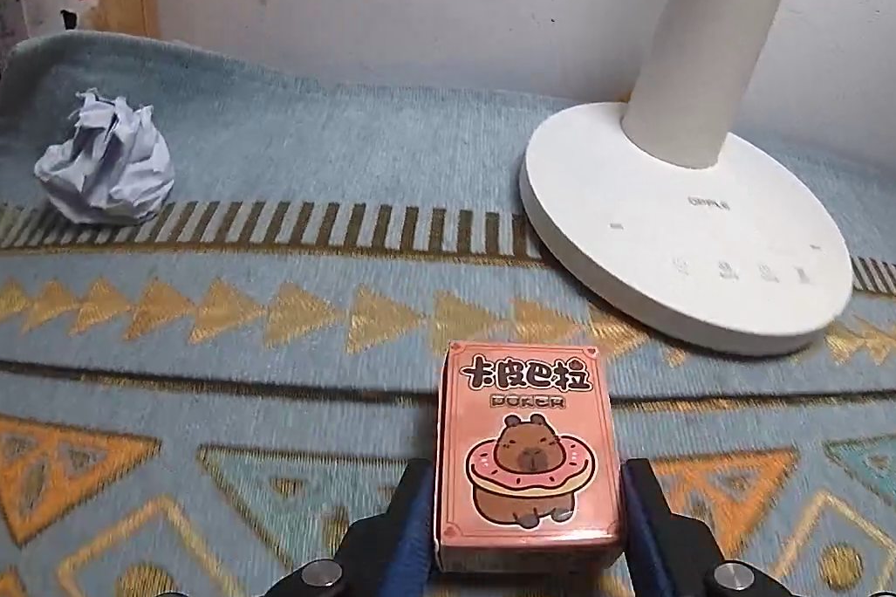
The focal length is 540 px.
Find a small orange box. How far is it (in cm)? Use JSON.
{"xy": [528, 459], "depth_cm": 11.1}
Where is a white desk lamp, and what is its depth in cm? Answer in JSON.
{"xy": [663, 210], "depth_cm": 20.1}
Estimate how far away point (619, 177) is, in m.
0.21
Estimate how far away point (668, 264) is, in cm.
18.1
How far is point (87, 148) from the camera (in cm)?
14.4
